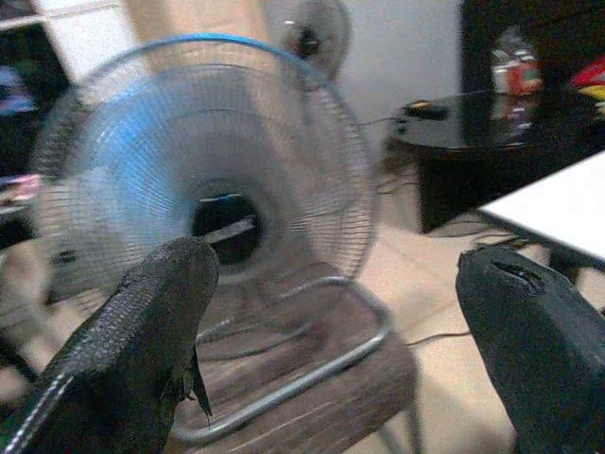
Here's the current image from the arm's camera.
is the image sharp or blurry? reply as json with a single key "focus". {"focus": "blurry"}
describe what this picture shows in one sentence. a blurry indoor view past two dark gripper fingers, with a big round fan resting on a brown seat-like surface with a metal tube frame, and tables and cables on a pale floor behind.
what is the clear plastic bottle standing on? it's standing on a dark, shiny table.
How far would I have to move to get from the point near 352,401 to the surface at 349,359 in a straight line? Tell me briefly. Somewhere around 6cm.
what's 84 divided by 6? 84 divided by 6 is 14.
